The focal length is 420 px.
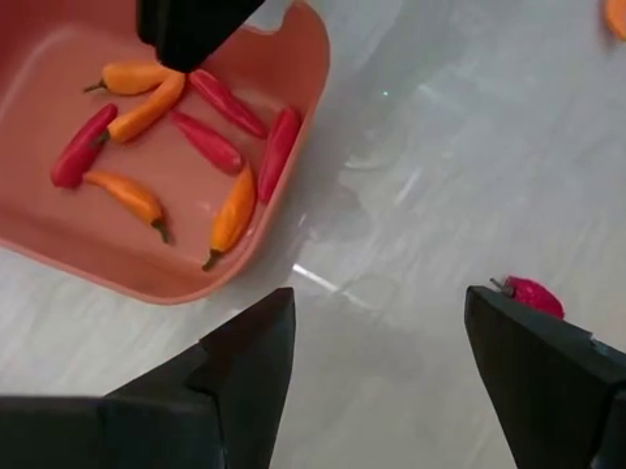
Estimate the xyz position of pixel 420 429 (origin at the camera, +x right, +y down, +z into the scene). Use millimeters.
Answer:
(59, 106, 225)

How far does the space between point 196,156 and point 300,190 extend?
0.209 feet

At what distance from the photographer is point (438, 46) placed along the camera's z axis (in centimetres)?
26.7

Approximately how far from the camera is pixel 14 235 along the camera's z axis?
183 millimetres

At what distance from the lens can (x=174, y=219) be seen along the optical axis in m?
0.245

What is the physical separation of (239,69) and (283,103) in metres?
0.031

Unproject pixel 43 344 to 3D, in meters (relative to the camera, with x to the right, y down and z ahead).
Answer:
(-0.147, 0.060, 0.238)

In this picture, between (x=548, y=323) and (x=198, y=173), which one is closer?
(x=548, y=323)

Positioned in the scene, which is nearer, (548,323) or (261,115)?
(548,323)

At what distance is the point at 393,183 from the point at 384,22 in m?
0.108

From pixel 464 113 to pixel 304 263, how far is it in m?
0.136

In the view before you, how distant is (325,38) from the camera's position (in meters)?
0.180

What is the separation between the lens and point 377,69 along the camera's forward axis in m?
0.265

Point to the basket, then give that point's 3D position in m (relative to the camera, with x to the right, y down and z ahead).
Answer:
(291, 59), at (-0.011, -0.089, 0.216)

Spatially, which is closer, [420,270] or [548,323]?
[548,323]

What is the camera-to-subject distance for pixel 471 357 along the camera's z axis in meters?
0.231

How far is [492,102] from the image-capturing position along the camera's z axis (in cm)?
26.0

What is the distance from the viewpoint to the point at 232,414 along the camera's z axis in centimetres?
6.5
